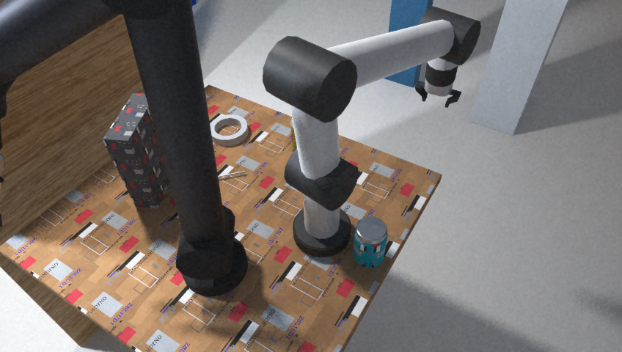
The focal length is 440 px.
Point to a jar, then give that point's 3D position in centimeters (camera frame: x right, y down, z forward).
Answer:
(370,241), at (11.8, 13.1, 88.5)

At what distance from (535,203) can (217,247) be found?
162.2cm

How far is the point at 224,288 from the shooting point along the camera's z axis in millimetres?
905

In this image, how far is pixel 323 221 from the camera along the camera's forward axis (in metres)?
0.925

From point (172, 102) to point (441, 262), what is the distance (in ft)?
4.718

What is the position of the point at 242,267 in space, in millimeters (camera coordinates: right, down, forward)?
(-143, 190, 926)

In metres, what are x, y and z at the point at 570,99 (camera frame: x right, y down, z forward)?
(1.433, -0.424, 2.453)

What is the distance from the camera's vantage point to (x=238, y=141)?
48.51 inches

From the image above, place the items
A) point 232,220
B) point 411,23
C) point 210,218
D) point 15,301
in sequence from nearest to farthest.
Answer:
point 210,218
point 232,220
point 15,301
point 411,23

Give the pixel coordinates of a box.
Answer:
(138, 153)

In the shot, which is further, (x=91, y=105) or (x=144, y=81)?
(x=91, y=105)

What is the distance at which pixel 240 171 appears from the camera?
3.760 feet

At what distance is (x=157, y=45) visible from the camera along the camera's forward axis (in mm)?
529

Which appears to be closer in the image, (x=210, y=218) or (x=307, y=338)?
(x=210, y=218)

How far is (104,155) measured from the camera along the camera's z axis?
52.48 inches

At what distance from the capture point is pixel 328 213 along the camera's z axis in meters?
0.909

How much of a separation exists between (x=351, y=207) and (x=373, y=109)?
1.450 meters

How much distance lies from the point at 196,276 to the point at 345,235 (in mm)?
325

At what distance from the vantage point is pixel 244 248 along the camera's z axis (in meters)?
0.959
